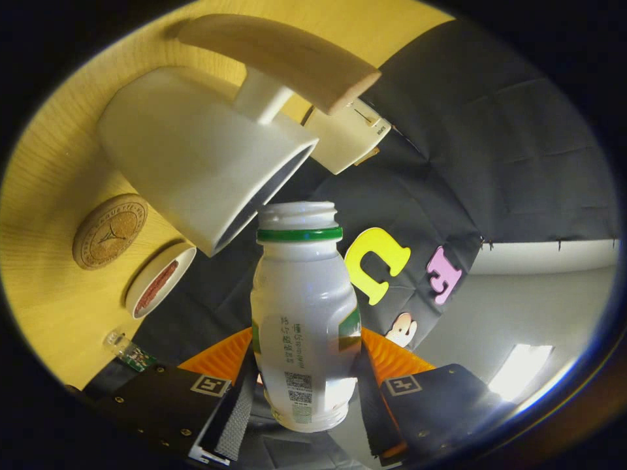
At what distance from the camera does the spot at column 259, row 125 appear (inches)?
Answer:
2.5 in.
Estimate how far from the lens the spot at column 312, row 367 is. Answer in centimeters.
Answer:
8.7 cm.
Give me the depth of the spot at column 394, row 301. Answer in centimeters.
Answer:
95.3 cm.
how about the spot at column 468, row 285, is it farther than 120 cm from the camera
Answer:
Yes.
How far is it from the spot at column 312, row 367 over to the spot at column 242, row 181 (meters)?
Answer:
0.099 m.
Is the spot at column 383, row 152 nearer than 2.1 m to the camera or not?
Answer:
Yes.
